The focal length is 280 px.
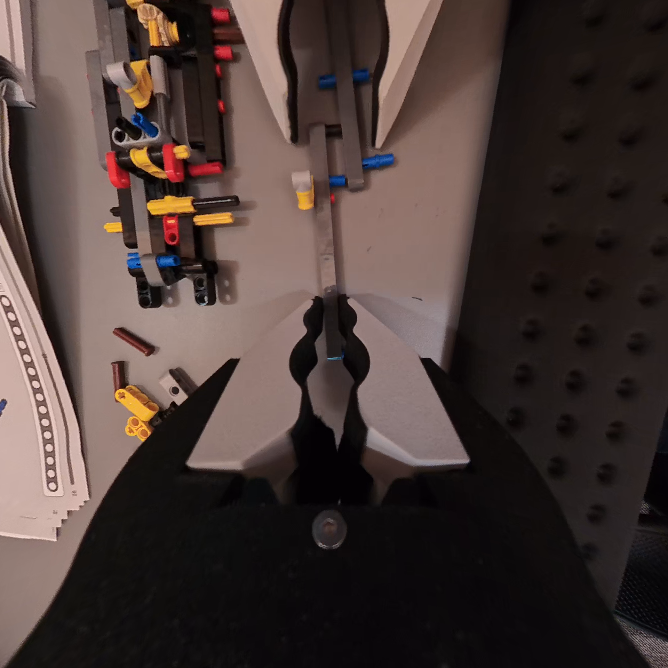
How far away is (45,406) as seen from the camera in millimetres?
166

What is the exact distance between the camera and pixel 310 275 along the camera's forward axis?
0.152 m

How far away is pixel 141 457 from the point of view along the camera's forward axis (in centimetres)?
6.5

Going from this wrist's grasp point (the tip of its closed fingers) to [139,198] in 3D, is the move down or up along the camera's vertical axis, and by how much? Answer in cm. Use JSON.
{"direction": "up", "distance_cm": 5.4}

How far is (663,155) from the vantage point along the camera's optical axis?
11.8 centimetres

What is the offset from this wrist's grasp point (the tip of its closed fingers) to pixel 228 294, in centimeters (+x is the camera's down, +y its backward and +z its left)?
(-0.7, -0.3, 5.9)

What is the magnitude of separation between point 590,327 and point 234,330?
176 mm

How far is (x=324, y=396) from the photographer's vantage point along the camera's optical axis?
16.0 cm

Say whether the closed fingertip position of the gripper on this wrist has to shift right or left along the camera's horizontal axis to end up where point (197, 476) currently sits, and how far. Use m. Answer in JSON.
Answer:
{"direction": "left", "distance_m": 0.030}

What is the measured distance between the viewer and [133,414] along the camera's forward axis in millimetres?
167

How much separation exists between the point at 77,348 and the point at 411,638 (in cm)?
20.6

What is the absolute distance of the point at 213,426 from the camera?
7.3 cm

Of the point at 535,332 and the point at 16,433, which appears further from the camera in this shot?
the point at 16,433

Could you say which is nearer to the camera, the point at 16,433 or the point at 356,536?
the point at 356,536

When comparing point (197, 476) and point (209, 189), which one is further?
point (209, 189)

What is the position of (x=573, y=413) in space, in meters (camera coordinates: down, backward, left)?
(0.038, -0.133, -0.113)

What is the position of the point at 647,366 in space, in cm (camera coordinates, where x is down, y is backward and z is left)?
(1.5, -12.8, -14.4)

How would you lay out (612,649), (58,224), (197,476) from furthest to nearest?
(58,224) > (197,476) > (612,649)

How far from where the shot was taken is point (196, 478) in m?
0.061

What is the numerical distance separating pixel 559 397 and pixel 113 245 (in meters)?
0.243

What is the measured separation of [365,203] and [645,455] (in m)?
0.183

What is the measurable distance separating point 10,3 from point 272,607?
0.273 metres

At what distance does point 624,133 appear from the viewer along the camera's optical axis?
0.118 metres

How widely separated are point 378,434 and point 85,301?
183 millimetres

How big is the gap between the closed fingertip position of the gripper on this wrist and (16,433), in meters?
0.207

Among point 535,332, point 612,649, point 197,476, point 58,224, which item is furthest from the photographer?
point 58,224

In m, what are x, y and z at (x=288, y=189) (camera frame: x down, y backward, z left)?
(-0.076, -0.147, 0.024)
